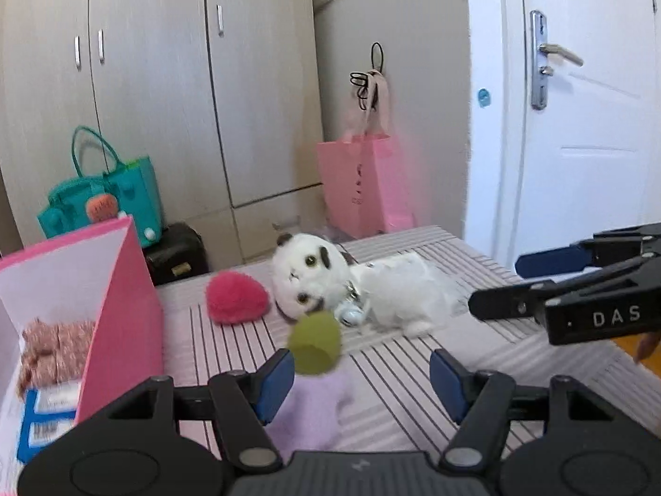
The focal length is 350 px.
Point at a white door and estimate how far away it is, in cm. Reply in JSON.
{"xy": [589, 124], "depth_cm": 69.6}
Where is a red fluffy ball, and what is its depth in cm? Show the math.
Position in the image: (236, 297)
Endpoints: (233, 270), (240, 324)
Apparent size = sqrt((240 - 233)^2 + (324 - 270)^2) = 54 px
True size: about 5.2 cm
Distance from the camera = focal length * true size / apparent size = 350 * 5.2 / 54 = 33.7 cm
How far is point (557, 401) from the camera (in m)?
0.076
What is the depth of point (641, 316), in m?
0.102
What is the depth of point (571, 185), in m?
0.758
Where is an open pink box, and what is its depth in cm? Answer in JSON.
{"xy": [119, 290], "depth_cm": 19.6}
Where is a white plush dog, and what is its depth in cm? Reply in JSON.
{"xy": [318, 275], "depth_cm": 28.9}
